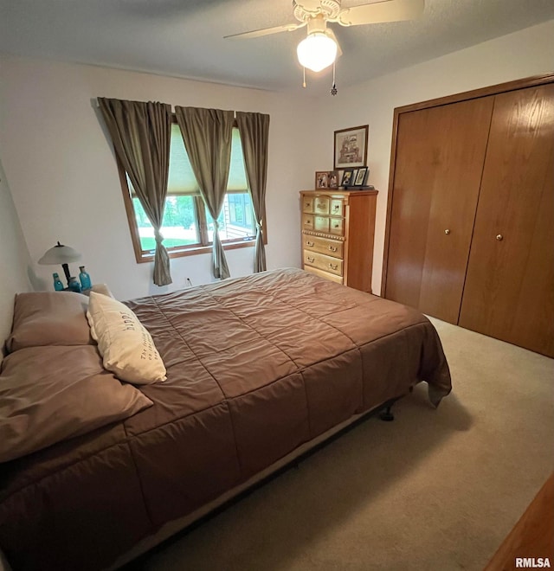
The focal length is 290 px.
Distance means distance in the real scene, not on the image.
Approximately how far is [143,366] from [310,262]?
2953 mm

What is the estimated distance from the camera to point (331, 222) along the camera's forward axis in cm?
345

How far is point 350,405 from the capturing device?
4.91 feet

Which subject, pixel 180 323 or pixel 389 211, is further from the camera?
pixel 389 211

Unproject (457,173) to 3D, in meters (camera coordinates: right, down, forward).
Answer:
(1.66, -1.03, 2.69)

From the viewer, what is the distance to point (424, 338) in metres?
1.78

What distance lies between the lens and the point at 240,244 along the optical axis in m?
3.85

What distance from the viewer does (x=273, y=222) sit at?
4.04 metres

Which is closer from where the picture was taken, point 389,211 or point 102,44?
point 102,44

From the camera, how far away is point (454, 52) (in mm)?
2539

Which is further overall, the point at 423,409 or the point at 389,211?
the point at 389,211

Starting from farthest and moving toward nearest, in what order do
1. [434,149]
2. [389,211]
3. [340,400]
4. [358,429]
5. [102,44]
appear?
[389,211] > [434,149] > [102,44] > [358,429] > [340,400]

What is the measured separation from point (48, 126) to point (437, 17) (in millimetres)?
3194

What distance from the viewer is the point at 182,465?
1.06 m

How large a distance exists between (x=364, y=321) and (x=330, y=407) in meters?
0.55

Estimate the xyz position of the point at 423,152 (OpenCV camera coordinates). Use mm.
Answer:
(1458, -1320, 2900)

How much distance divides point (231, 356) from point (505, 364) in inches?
90.5

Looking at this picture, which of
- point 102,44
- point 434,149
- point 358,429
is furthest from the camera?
point 434,149

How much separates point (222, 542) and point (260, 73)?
3.66 metres

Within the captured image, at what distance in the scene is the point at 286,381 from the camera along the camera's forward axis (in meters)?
1.31

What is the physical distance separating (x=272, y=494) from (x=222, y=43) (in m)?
3.07

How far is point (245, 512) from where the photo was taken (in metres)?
1.39

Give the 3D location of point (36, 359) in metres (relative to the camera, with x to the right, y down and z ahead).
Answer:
(-0.96, 0.30, 1.17)
